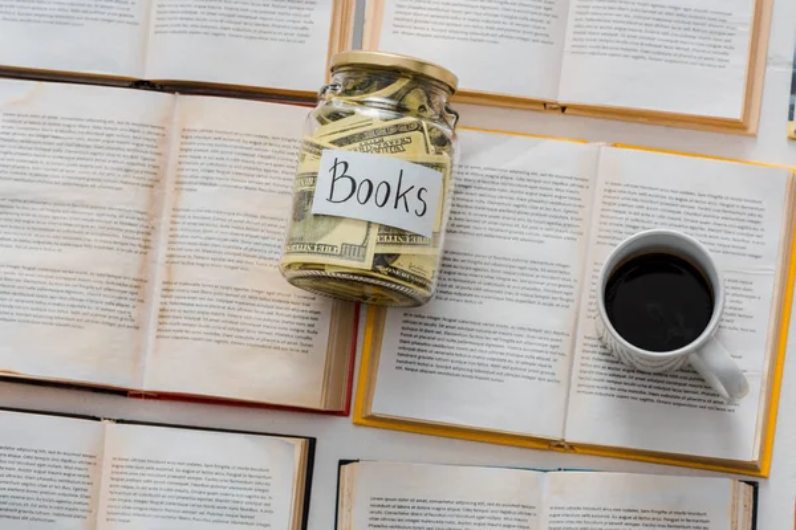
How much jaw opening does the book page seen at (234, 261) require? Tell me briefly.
I'd estimate 112 millimetres.

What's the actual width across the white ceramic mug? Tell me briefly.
It measures about 78 millimetres.

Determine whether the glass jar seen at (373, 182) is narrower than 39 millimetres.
no

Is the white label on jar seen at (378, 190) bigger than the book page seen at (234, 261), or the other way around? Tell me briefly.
Larger one: the book page.

